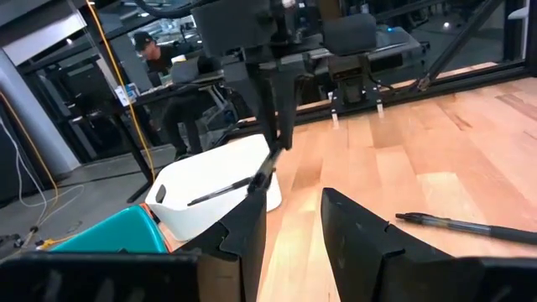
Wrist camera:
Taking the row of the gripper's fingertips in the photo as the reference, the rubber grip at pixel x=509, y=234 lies below it.
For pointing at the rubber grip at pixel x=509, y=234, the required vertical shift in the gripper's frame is down.
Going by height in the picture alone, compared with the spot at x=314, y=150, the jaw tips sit lower.
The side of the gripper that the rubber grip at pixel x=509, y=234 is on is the right.
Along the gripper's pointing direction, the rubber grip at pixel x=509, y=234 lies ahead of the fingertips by 12 centimeters.
